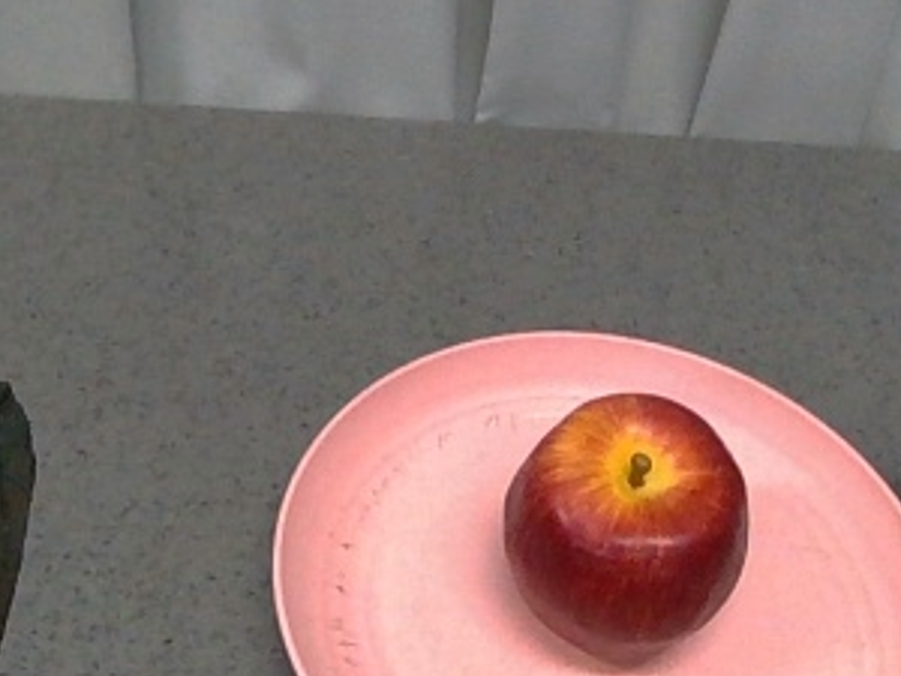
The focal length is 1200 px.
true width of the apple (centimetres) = 8.2
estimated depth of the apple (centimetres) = 37.1
